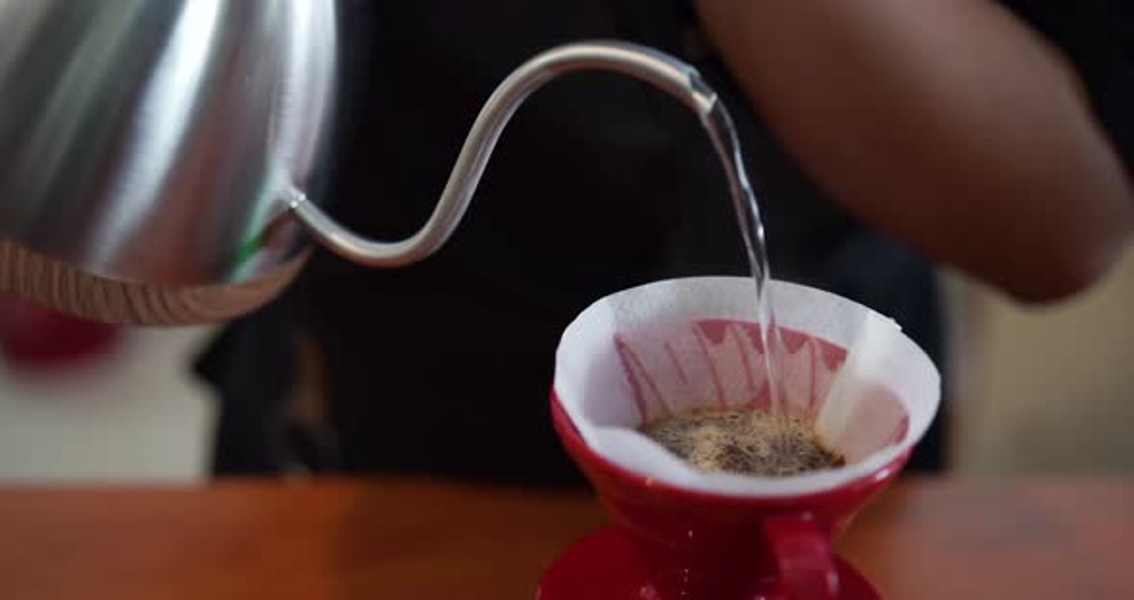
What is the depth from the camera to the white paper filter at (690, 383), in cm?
38.0
